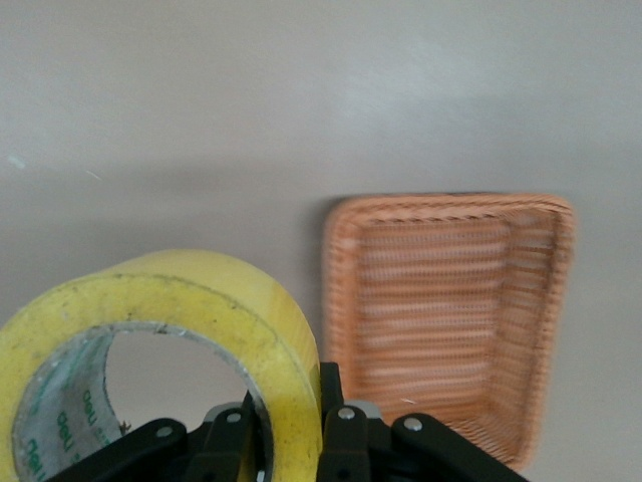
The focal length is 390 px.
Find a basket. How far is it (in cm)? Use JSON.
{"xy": [444, 283], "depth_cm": 44.0}
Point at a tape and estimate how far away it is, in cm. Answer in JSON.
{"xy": [204, 296], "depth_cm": 11.0}
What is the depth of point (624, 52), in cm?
38.8
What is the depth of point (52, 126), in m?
0.36
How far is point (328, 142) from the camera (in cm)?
38.8
